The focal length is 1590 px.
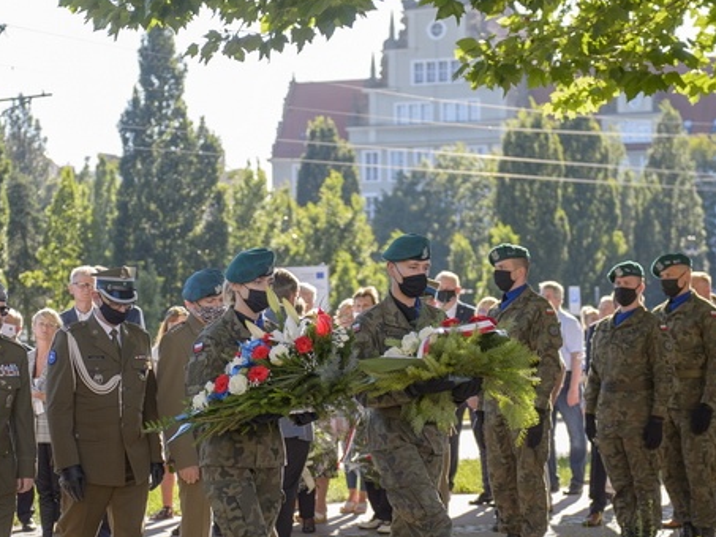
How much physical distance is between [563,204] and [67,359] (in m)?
68.5

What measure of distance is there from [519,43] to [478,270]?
6405cm

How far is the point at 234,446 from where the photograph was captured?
826 cm

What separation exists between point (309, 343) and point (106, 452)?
2003mm

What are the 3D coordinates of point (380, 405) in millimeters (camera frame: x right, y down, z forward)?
(113, 703, 8199)

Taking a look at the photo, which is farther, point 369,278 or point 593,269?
point 593,269

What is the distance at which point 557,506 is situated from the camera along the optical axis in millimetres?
16909

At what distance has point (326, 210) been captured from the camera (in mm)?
65162

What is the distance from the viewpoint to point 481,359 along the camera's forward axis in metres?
8.02

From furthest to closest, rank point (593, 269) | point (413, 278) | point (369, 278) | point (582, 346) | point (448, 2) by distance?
point (593, 269) → point (369, 278) → point (582, 346) → point (448, 2) → point (413, 278)

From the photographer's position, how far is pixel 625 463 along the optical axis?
1218 centimetres

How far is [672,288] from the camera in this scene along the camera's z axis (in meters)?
12.1

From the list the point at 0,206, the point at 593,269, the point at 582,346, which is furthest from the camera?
the point at 593,269

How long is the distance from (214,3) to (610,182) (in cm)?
6830

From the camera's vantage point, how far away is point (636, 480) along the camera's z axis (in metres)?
12.1

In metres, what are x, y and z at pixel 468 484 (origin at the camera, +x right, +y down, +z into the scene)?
(1.32, 2.58, 19.14)

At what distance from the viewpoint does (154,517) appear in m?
15.6

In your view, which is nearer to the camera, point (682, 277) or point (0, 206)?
point (682, 277)

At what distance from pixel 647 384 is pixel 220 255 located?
50726 millimetres

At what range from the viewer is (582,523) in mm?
15181

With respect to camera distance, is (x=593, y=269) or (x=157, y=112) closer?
(x=157, y=112)

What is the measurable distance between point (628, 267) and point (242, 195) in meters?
51.7

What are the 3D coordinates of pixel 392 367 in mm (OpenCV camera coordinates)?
(170, 486, 7856)
